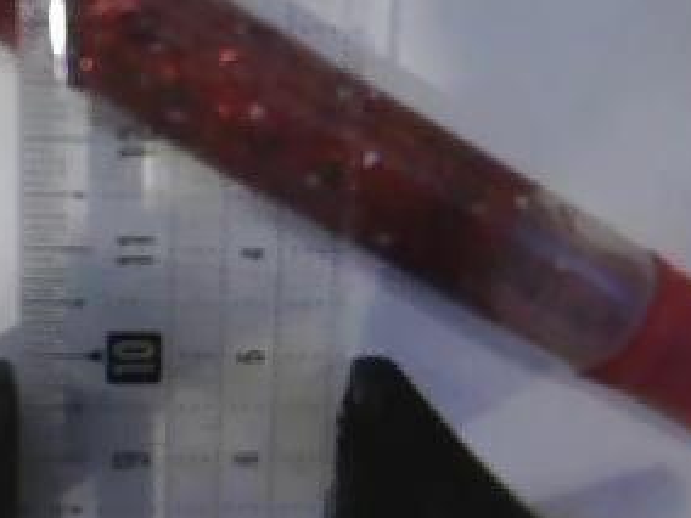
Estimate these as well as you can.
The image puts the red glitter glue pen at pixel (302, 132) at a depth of 10.7 centimetres.
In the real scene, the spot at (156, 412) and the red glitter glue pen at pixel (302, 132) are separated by 2.9 centimetres, point to point.
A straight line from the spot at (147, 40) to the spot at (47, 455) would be 4.0 centimetres long.
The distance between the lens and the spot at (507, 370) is 13.1 centimetres.
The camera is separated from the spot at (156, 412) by 11.1 centimetres.
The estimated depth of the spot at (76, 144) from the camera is 10.4 centimetres.
